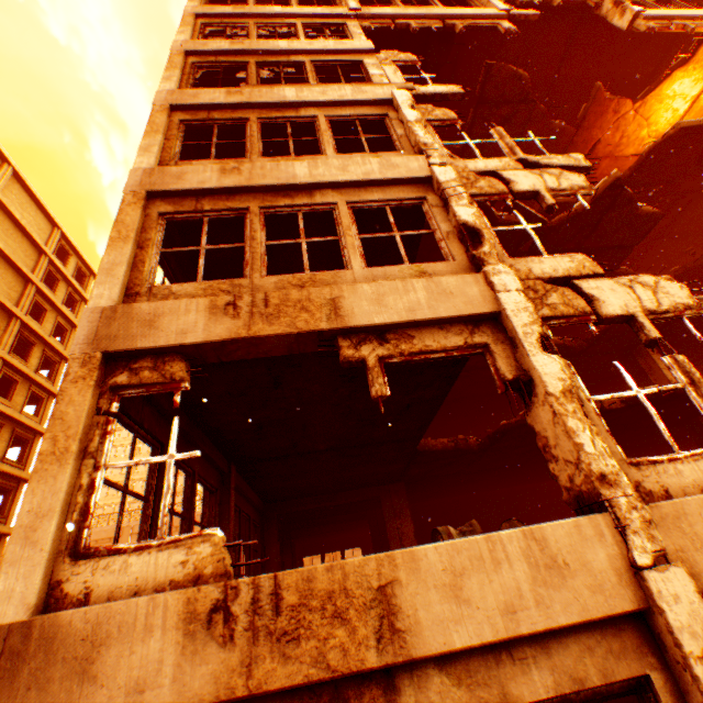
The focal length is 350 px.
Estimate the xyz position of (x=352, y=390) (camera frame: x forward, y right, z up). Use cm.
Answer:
(610, 1, -68)

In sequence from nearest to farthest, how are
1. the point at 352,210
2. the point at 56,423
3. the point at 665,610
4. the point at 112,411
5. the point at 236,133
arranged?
the point at 665,610 → the point at 56,423 → the point at 112,411 → the point at 352,210 → the point at 236,133

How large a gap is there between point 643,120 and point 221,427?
21131 mm

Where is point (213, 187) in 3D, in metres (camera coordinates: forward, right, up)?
(5.55, -2.18, 2.60)

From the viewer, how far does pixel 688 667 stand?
248 cm

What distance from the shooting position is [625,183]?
14250 mm

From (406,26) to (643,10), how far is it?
28.0 feet

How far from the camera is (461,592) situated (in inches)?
107

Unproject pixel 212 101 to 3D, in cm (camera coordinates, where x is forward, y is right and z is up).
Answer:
(720, -285, 512)

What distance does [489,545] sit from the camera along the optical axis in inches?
115

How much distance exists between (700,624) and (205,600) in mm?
3692

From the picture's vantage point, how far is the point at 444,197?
5.73 meters

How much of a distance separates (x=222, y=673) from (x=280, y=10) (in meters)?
15.2

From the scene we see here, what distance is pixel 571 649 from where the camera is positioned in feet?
8.73

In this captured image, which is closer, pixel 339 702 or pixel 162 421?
pixel 339 702

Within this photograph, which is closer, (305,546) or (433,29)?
(433,29)

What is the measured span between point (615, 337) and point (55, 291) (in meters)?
35.2

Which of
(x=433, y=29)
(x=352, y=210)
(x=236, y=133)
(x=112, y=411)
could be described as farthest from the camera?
(x=433, y=29)

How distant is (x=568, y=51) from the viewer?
50.6 feet

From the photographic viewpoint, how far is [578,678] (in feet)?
8.44

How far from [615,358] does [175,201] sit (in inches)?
643

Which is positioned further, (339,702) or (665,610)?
(665,610)

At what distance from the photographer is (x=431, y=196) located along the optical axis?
19.3ft
